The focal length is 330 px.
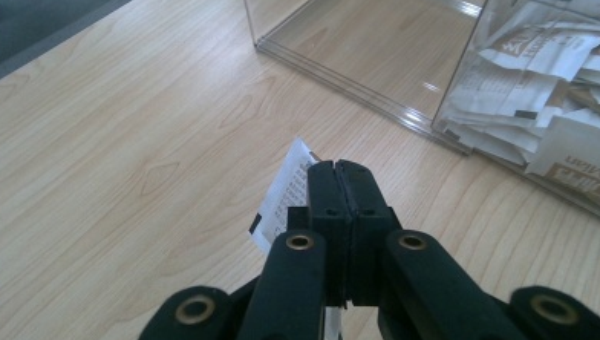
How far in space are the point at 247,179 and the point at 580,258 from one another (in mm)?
193

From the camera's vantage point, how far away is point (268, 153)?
0.732 feet

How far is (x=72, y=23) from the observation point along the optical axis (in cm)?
131.0

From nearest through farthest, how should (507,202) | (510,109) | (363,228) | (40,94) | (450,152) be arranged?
1. (363,228)
2. (510,109)
3. (507,202)
4. (450,152)
5. (40,94)

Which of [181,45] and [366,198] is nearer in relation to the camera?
[366,198]

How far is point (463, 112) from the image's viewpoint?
195 millimetres

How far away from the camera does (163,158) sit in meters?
0.225

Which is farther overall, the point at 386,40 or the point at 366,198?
the point at 386,40

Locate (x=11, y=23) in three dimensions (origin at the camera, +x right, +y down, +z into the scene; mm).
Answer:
(-1153, -584, 1327)

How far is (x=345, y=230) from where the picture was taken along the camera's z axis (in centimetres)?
8.0

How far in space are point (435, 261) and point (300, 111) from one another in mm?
187

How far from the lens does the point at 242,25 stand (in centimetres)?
29.6

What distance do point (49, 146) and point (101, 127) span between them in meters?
0.037

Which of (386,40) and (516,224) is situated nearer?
(516,224)

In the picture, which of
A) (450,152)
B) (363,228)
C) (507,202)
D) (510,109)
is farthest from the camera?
(450,152)

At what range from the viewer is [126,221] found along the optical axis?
0.202 meters

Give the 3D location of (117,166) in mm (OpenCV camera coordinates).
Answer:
(-123, -3, 224)

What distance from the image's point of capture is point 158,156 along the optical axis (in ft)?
0.742

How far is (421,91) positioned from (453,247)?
0.119 m

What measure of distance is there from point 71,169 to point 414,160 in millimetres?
229

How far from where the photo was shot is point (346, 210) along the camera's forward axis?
8.3cm

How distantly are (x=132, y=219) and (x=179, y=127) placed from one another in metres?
0.072

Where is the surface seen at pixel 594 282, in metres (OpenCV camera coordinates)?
(0.153, 0.058, 0.170)
